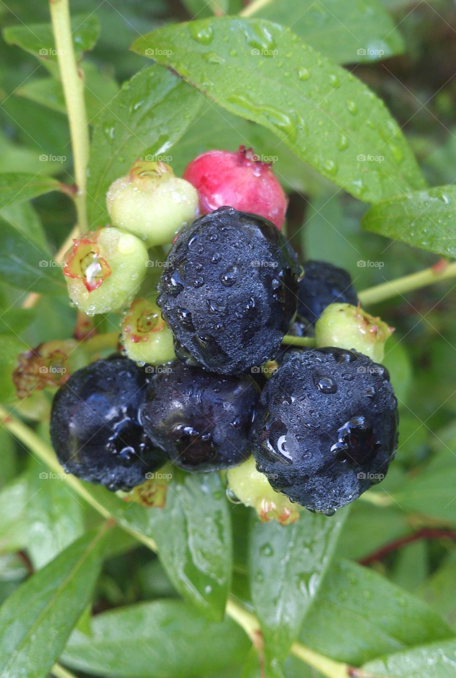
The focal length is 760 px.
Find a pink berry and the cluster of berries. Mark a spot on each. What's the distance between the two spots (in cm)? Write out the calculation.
Pink berry: pixel (238, 184), depth ≈ 7.3 cm
Cluster of berries: pixel (224, 348), depth ≈ 6.6 cm
Difference across the image ≈ 1.6 cm
Depth difference = 7.3 - 6.6 = 0.7 cm
Total distance = sqrt(difference across the image^2 + depth difference^2) = sqrt(1.6^2 + 0.7^2) = 1.7 cm
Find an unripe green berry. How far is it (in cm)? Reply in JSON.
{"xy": [152, 203], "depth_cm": 7.0}
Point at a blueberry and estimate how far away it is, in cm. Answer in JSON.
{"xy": [230, 290], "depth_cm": 6.4}
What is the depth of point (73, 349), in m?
0.082
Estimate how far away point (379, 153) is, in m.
0.082
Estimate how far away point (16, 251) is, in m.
0.087
